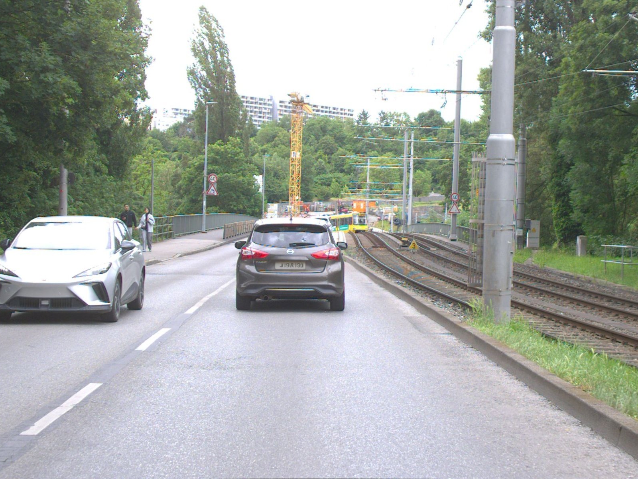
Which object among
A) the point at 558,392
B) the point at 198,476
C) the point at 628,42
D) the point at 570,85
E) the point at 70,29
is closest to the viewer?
the point at 198,476

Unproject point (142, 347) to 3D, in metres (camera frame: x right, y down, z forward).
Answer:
(-2.00, 1.21, 15.44)

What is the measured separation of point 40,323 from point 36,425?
9034 millimetres

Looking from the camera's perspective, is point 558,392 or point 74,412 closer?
point 74,412

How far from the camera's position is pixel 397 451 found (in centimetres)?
891

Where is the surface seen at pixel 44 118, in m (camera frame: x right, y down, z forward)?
(-7.70, -3.37, 38.39)

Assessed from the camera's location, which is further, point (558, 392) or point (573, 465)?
point (558, 392)

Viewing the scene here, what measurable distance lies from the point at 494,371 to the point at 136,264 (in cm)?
794

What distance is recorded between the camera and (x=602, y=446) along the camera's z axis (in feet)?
30.3

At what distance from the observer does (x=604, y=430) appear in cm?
970

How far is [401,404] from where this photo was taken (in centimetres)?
1115

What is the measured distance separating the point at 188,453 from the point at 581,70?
157ft

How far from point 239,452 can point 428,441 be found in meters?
1.35

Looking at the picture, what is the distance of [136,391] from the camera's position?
11.8 m

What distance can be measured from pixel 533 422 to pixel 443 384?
2331mm

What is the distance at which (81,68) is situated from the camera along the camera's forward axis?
3325 cm

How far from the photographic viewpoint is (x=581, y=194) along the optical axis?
64245 mm

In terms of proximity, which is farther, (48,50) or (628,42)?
(628,42)

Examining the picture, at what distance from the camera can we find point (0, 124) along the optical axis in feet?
98.9

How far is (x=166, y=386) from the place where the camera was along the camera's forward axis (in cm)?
1222

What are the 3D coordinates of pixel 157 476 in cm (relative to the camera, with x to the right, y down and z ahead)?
(-95, 138, 801)

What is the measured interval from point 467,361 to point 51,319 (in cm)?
735

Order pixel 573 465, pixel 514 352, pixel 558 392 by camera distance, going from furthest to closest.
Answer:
pixel 514 352 → pixel 558 392 → pixel 573 465
